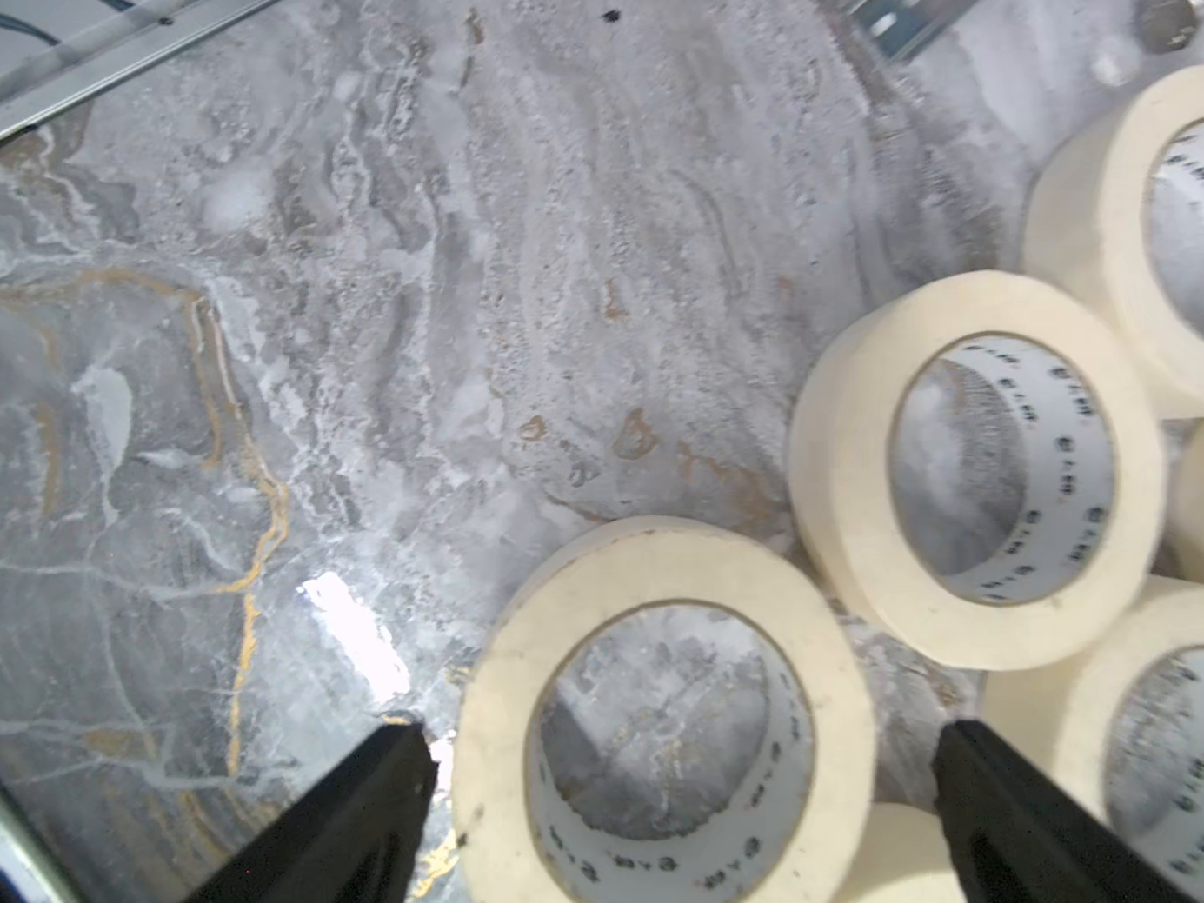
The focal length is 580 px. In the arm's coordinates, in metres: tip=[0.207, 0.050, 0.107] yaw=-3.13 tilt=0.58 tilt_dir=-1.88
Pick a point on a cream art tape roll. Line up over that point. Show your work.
Cream art tape roll: pixel (1196, 220)
Where the gripper would land: (622, 620)
Gap right in the picture ≈ 0.240 m
Gap up in the picture ≈ 0.143 m
Picture right, in the arm's axes = (cos(yaw), sin(yaw)) = (cos(-3.13), sin(-3.13)) = (-1.000, -0.012)
Picture up, in the arm's axes = (-sin(yaw), cos(yaw)) = (0.012, -1.000)
Move = gap right × picture right + gap up × picture up = 0.240 × (-1.000, -0.012) + 0.143 × (0.012, -1.000) = (-0.238, -0.146) m
Goal = tip + move = (0.207, 0.050) + (-0.238, -0.146) = (-0.031, -0.096) m
Length of the move = √((-0.238)² + (-0.146)²) = 0.279 m
Already lined up (within 0.02 m)? 0.279 ≥ 0.02, so no
